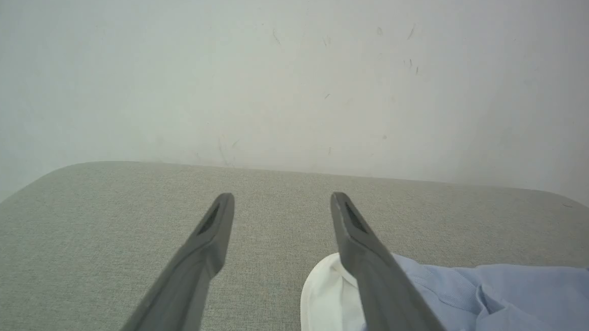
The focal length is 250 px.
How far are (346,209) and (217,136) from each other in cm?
54.6

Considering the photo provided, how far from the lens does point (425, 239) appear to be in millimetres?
319

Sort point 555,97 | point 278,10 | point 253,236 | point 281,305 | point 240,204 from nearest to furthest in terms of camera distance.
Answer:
point 281,305
point 253,236
point 240,204
point 278,10
point 555,97

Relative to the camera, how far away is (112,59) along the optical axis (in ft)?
1.641

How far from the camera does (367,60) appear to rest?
51.3cm

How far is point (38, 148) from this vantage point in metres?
0.595

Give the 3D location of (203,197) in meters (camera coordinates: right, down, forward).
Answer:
(-0.136, 0.048, 0.370)

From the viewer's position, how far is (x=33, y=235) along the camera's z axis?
27.7 centimetres

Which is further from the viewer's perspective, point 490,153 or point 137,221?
point 490,153

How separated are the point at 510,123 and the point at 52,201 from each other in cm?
91.3

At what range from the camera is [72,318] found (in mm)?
200

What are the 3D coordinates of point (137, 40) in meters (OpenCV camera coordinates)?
(-0.313, -0.250, 0.484)

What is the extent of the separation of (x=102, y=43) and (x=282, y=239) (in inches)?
21.12

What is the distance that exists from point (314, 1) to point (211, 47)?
0.716ft

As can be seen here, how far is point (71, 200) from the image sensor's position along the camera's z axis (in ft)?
1.126

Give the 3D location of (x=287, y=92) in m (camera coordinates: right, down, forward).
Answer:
(-0.016, -0.159, 0.543)

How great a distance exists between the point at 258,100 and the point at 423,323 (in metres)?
0.538

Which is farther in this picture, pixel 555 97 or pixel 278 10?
pixel 555 97

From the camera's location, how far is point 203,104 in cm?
55.3

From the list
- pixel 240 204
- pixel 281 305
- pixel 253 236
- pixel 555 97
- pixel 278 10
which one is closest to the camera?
pixel 281 305

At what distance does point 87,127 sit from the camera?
1.878 ft

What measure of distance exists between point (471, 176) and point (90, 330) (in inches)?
31.53

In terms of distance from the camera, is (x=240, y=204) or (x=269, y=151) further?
(x=269, y=151)
